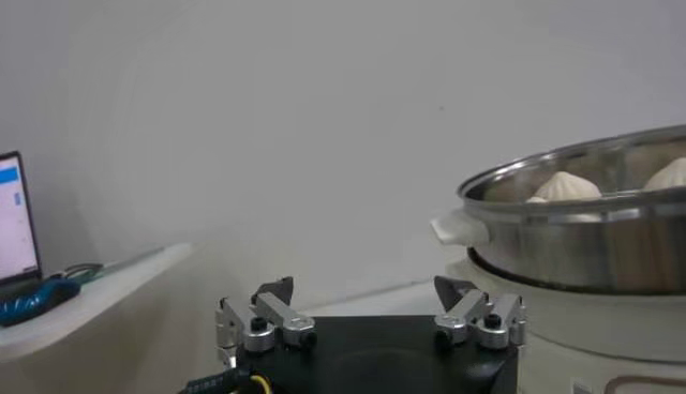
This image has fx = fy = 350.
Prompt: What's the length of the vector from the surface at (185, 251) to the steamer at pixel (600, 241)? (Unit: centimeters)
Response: They're about 61.8cm apart.

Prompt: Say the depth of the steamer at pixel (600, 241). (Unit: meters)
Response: Somewhere near 0.246m.

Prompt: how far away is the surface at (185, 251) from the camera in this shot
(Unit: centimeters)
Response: The camera is 64.0cm from the surface at (185, 251).

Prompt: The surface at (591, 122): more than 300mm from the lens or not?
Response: Yes.

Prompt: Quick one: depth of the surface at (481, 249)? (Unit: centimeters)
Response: Looks like 36.4cm.

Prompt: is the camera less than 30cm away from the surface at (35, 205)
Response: No.

